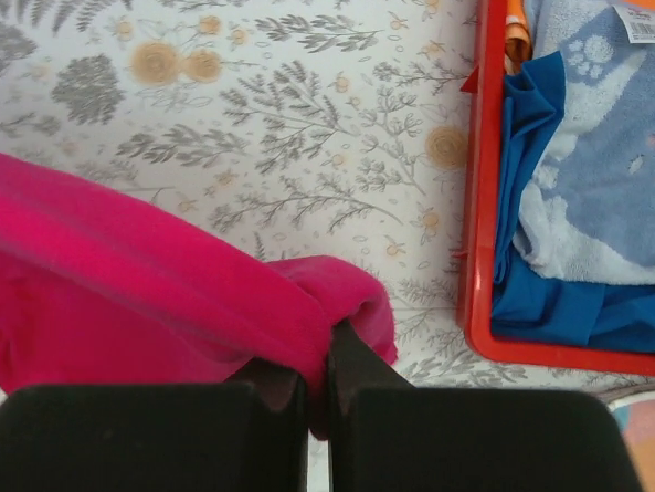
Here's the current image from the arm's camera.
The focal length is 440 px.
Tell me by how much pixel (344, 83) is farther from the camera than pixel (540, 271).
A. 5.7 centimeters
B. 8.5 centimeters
A
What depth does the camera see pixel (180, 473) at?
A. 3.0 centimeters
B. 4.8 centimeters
A
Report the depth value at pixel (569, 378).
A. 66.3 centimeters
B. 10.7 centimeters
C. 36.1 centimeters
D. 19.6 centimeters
C
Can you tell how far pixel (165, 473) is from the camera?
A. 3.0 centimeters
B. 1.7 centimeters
A
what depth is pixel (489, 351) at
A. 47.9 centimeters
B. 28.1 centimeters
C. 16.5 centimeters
B
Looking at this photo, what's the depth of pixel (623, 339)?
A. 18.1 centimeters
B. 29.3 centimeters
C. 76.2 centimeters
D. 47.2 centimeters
B
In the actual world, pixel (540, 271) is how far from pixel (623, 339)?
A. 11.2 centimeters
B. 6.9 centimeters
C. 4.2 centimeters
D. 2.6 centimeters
B
